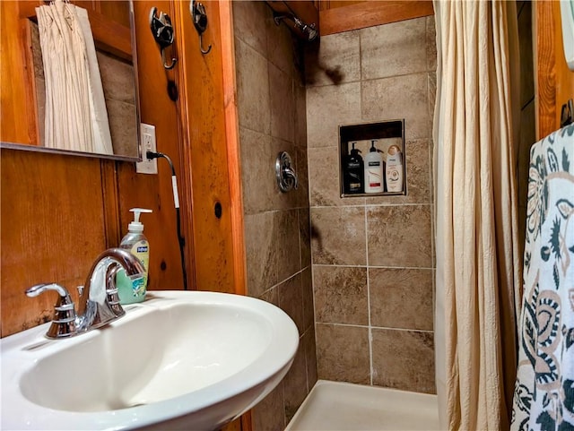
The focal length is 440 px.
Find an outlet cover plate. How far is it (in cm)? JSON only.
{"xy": [145, 148], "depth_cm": 103.2}
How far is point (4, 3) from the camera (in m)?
0.764
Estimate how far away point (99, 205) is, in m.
0.919
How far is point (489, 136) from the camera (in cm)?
113.1
